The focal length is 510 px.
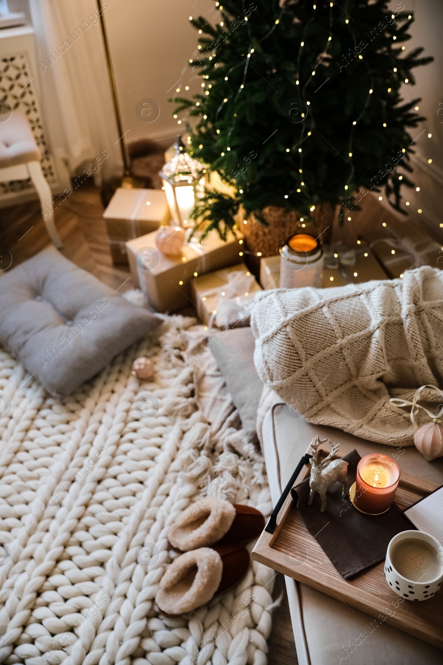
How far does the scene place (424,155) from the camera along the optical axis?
2.10 metres

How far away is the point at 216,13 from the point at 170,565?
7.99 ft

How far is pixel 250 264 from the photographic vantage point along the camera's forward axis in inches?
79.6

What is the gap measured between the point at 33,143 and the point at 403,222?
1.45 m

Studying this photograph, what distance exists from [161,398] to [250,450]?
342mm

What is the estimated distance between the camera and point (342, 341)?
109cm

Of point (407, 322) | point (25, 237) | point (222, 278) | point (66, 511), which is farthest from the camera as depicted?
point (25, 237)

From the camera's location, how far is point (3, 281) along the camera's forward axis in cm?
176

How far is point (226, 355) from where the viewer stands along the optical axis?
153cm

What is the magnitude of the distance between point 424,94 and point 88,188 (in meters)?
1.57

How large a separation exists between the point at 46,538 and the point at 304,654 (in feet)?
2.25

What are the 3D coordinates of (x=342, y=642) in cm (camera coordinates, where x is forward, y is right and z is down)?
(84, 20, 51)

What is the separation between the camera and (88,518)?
4.21 feet

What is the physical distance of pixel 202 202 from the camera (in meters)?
1.85

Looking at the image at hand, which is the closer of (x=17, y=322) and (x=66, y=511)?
(x=66, y=511)

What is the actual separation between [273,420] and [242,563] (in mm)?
337

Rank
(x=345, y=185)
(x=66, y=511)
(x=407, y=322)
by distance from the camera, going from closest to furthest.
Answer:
1. (x=407, y=322)
2. (x=66, y=511)
3. (x=345, y=185)

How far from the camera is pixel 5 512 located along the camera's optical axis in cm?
130

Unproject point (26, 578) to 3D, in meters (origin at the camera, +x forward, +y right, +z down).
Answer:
(1.19, -0.46, 0.57)

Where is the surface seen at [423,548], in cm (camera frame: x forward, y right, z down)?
(83, 33, 35)

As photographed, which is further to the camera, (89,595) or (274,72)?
(274,72)

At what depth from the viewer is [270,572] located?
118 centimetres
